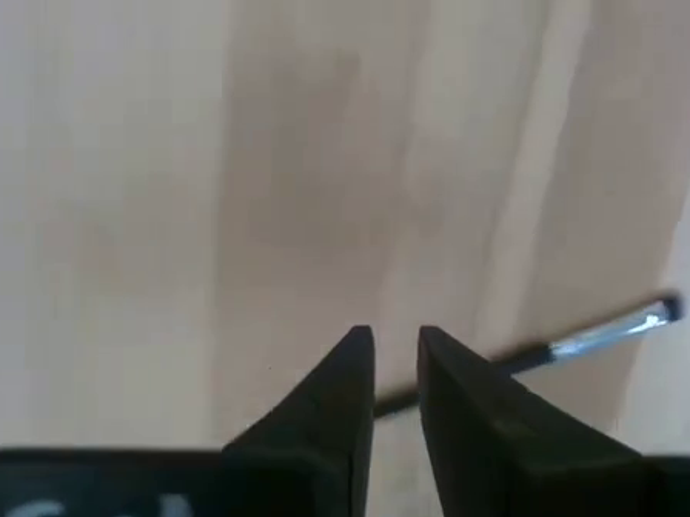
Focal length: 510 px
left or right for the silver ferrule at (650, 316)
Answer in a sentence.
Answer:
To line up with the silver ferrule at (650, 316), the gripper must shift right.
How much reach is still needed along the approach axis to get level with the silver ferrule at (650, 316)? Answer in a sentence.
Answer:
The approach depth from the fingertips to the silver ferrule at (650, 316) is about 46mm.
